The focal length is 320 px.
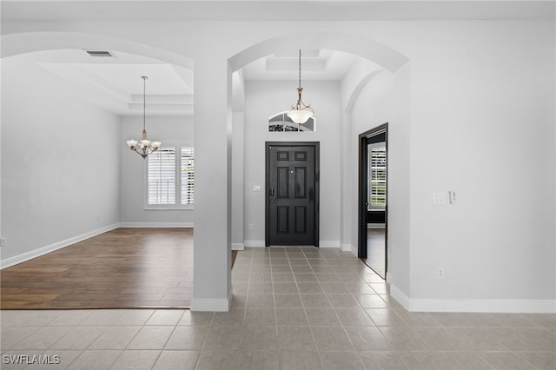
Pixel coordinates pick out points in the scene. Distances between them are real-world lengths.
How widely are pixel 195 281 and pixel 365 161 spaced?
3.52 meters

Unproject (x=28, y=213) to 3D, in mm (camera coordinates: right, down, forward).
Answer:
(-4239, 479, 5414)

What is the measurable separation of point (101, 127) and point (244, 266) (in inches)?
219

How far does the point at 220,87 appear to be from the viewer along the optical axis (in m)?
3.39

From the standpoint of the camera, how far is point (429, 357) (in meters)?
2.46

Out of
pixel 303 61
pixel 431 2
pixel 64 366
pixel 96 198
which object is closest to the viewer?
pixel 64 366

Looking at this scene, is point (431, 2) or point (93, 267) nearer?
point (431, 2)

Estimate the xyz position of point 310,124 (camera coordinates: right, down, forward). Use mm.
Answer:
(667, -1235, 6527)

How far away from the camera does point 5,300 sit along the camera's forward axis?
11.7ft

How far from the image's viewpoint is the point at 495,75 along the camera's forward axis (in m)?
3.36

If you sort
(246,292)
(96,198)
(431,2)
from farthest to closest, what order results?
1. (96,198)
2. (246,292)
3. (431,2)

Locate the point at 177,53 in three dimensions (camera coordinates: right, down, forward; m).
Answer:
(-1.06, -1.39, 3.36)

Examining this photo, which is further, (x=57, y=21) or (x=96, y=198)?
(x=96, y=198)

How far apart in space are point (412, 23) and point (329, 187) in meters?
3.59

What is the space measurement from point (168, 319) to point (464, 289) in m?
3.06

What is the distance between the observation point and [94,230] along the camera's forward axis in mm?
7727

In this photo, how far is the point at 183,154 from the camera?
9.13m

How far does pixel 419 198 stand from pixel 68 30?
404 centimetres

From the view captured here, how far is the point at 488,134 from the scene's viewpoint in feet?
11.0

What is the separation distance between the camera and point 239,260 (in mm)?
5352

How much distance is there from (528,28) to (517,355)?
10.5ft

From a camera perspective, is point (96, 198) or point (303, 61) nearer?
point (303, 61)

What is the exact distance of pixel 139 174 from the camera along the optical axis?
9062 millimetres
